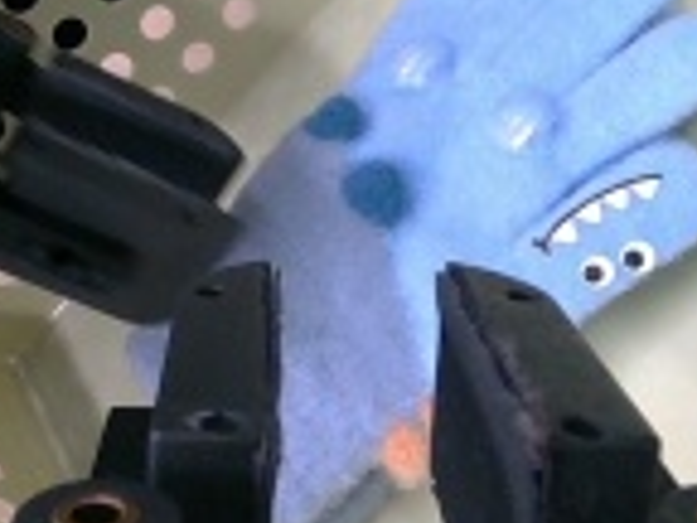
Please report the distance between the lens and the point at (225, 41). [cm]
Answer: The depth is 26.8 cm.
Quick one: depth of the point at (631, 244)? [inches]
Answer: Somewhere near 7.4 in.
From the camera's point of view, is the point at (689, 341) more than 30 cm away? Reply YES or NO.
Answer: NO.
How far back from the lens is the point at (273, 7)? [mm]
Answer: I'd say 269 mm.
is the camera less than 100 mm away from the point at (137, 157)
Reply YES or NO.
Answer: NO.
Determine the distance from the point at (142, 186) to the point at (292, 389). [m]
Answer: 0.055 m
